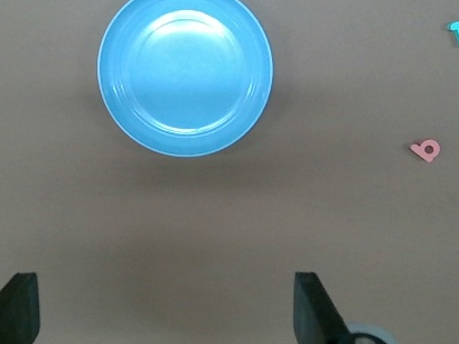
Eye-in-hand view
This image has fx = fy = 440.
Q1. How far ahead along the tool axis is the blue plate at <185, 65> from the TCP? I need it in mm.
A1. It's 354 mm.

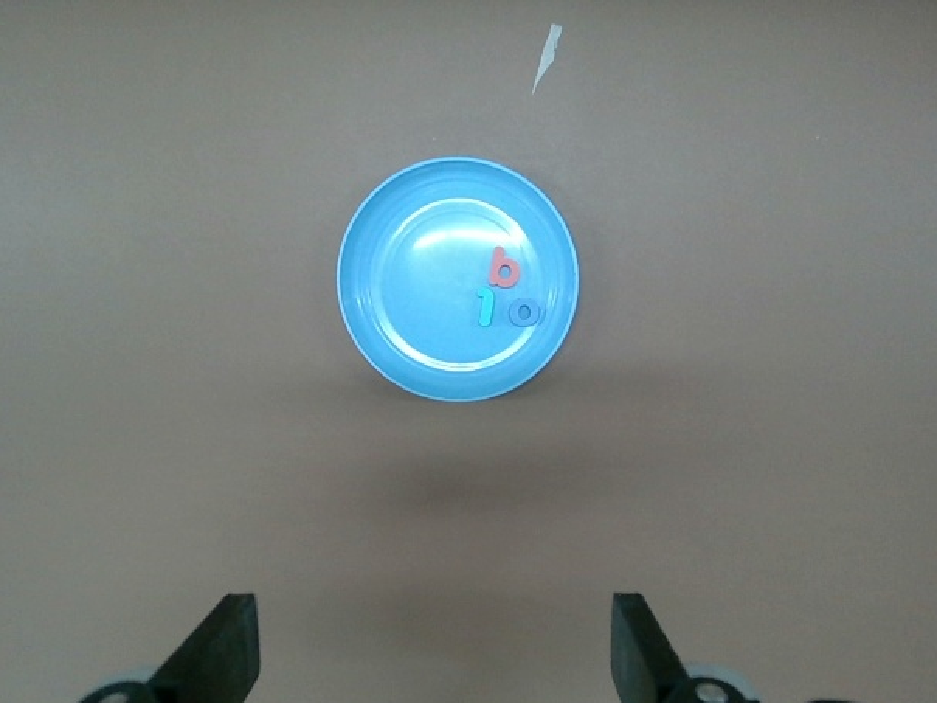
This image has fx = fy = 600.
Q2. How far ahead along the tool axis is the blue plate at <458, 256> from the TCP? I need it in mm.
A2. It's 357 mm.

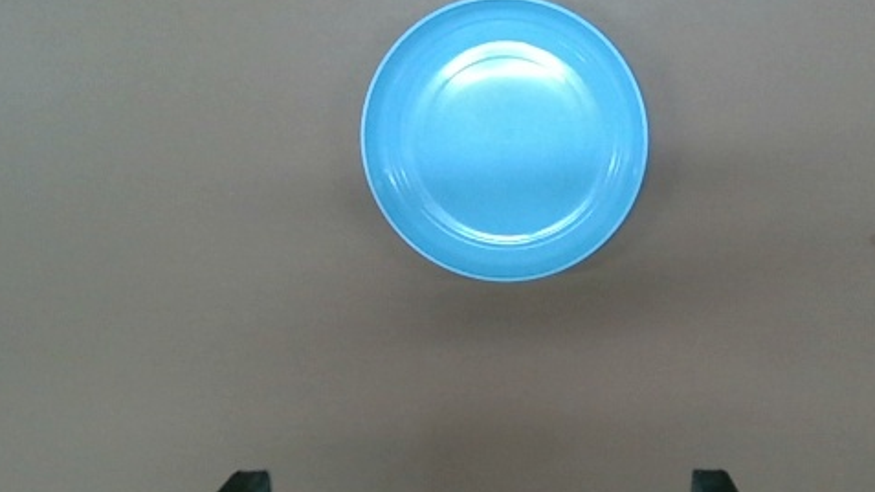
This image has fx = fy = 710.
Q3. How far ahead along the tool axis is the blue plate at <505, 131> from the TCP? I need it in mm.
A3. It's 354 mm.

